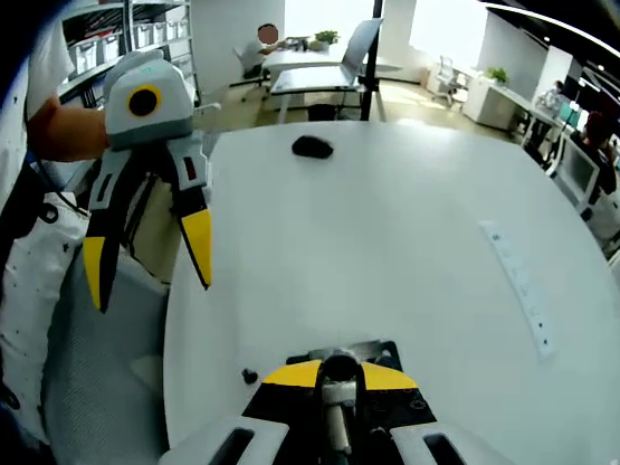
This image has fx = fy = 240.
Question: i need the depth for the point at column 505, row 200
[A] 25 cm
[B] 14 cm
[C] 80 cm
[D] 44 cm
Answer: D

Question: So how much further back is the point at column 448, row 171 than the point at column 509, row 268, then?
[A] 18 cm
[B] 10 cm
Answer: A

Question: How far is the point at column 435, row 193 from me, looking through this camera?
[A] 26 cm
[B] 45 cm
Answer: B

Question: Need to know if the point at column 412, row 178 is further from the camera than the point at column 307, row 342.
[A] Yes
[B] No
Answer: A

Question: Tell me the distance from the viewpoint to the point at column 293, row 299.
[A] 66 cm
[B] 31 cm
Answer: B

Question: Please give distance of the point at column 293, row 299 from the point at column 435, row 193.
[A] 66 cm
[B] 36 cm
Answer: B

